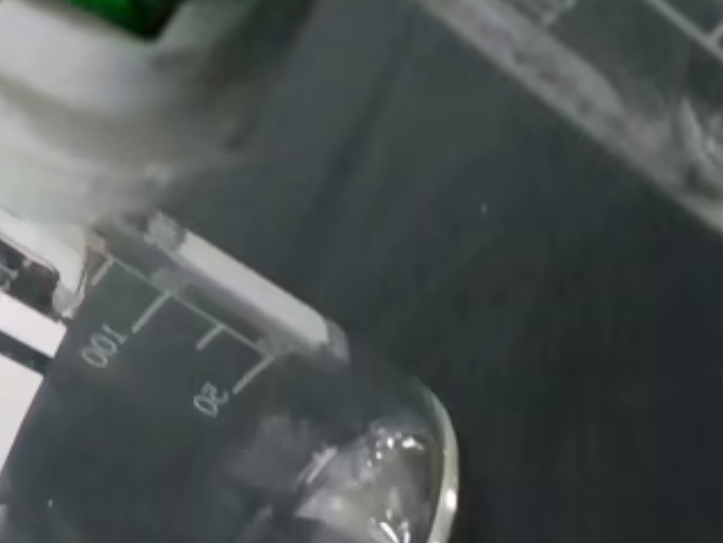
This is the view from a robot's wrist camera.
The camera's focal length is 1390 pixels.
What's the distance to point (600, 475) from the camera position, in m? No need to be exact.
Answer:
Approximately 0.14 meters.
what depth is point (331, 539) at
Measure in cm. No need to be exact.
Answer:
16 centimeters from the camera.
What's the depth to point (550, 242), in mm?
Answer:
Around 184 millimeters.
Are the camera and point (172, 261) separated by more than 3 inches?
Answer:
Yes
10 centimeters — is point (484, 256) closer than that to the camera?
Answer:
No
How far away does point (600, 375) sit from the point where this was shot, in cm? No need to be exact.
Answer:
About 15 centimeters.
